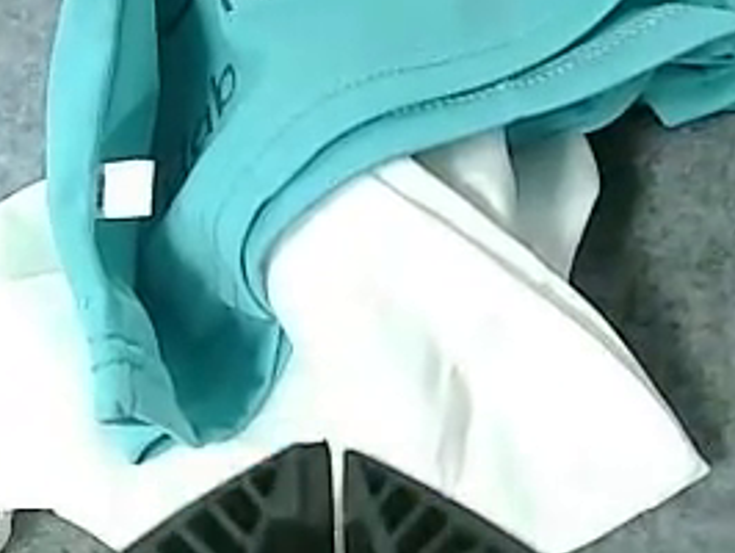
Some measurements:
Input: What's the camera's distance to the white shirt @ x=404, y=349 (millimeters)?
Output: 279
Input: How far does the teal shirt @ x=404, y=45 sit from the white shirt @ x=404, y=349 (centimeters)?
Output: 6.8
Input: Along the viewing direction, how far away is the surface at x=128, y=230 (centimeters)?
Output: 30.3
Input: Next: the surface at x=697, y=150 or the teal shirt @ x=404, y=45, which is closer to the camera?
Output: teal shirt @ x=404, y=45
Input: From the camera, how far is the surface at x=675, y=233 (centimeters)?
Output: 33.0
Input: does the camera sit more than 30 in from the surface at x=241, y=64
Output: Nope.
